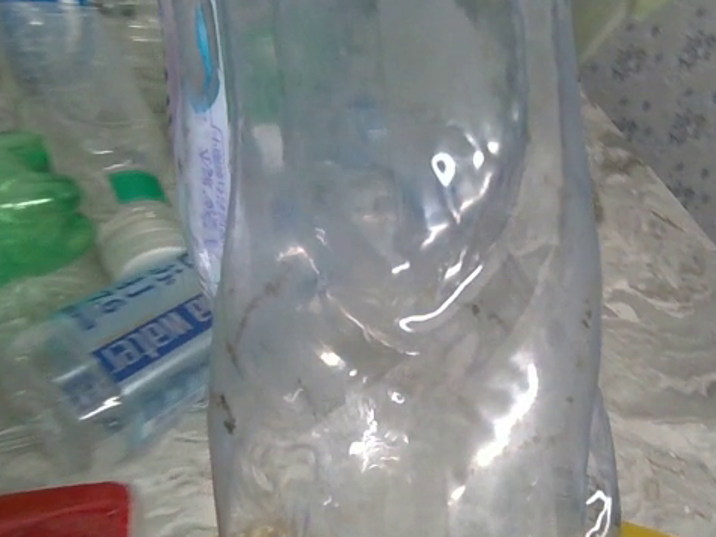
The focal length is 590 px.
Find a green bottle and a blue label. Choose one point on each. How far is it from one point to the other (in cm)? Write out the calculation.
Green bottle: at (12, 224), depth ≈ 24.5 cm
Blue label: at (124, 356), depth ≈ 23.0 cm
Offset in the image plane ≈ 7.8 cm
Depth offset = 24.5 - 23.0 = 1.5 cm
Distance = sqrt(offset in the image plane^2 + depth offset^2) = sqrt(7.8^2 + 1.5^2) = 7.9 cm
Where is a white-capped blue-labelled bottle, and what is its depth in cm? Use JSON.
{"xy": [103, 377], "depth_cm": 22.3}
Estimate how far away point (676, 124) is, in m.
0.73
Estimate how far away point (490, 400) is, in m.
0.07
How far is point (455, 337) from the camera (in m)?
0.07
